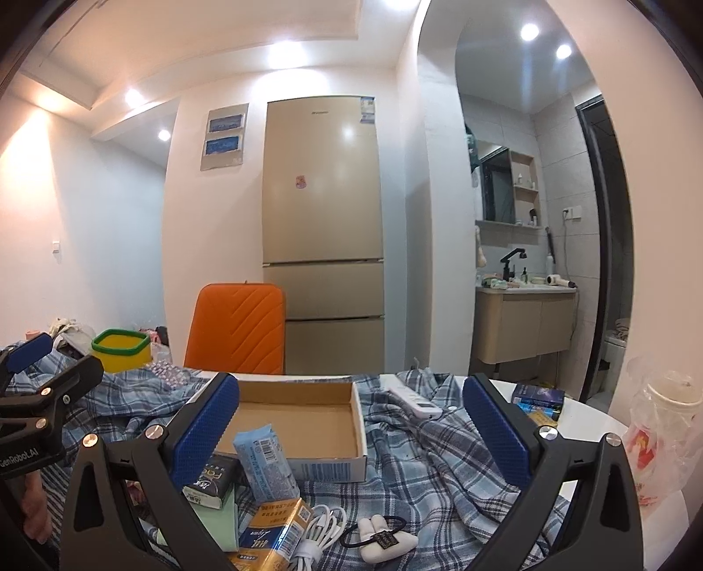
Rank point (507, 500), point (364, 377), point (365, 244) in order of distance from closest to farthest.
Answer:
point (507, 500) → point (364, 377) → point (365, 244)

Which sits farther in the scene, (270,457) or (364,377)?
(364,377)

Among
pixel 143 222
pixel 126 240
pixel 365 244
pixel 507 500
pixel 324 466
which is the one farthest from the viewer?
pixel 143 222

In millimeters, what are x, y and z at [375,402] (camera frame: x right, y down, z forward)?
(39, 171, 410)

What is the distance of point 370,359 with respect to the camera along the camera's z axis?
3.902 feet

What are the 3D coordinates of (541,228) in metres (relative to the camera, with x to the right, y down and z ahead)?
(1.448, -0.521, 1.647)

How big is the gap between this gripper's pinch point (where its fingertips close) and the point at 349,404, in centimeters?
31.2

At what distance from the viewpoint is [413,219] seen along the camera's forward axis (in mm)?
1488

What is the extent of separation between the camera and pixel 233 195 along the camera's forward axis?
154.1 cm

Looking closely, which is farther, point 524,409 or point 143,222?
point 143,222

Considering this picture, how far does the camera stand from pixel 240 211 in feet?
5.110

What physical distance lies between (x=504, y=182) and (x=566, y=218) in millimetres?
563

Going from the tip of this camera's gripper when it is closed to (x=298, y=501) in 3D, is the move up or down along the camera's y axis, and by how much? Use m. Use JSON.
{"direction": "down", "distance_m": 0.130}

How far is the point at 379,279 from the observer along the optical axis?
3.776ft

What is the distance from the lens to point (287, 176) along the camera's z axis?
107.1cm

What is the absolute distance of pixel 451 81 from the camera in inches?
43.29

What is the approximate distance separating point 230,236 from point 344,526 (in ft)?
5.593

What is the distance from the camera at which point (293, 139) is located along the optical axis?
1.050 metres

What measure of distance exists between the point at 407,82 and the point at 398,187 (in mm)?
730

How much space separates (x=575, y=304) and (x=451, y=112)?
4.775 feet

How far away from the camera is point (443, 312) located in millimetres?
1264

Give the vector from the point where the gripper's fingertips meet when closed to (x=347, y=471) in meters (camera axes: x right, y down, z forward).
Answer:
(-0.005, 0.140, 0.103)

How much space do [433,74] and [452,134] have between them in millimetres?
424

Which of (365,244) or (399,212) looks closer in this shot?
(365,244)

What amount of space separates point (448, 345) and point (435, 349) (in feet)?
0.242

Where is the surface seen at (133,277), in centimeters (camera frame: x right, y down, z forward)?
(-259.7, -22.5, 243.1)

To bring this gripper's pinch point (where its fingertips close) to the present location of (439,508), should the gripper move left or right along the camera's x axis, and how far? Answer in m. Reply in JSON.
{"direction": "right", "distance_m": 0.078}
